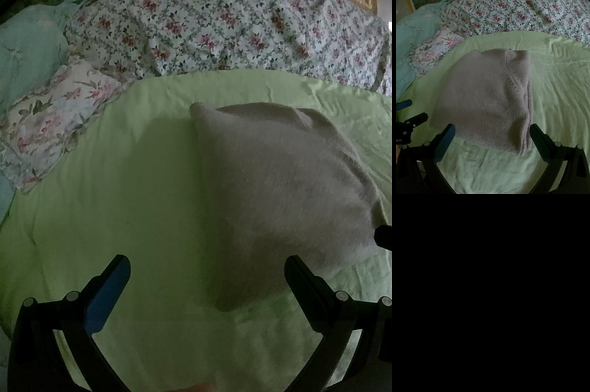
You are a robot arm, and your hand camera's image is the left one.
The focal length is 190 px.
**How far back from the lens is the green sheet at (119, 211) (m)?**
0.250 meters

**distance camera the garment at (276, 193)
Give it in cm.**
17.0 centimeters

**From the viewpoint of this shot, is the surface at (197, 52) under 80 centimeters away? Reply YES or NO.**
YES

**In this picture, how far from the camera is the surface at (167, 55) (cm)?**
43.7 centimeters

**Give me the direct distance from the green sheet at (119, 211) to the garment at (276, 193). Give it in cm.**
20.4 centimeters

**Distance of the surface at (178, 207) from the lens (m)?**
0.237 meters

